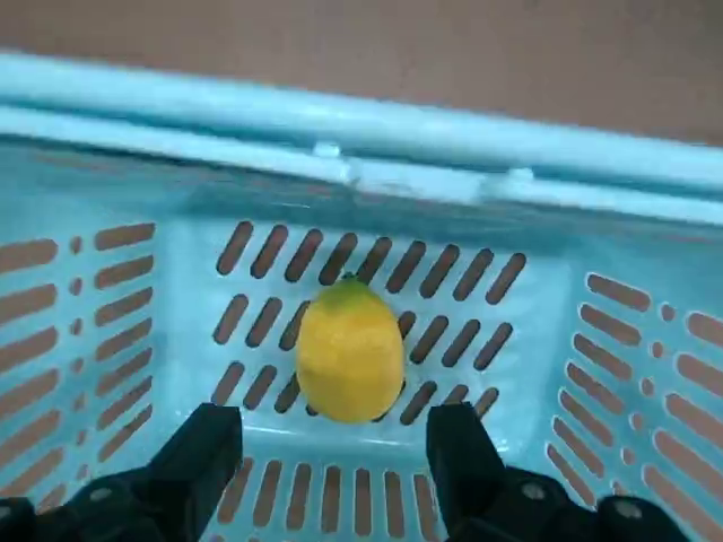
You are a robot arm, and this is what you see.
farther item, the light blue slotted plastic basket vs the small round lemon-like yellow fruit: the small round lemon-like yellow fruit
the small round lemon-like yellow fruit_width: 0.06 m
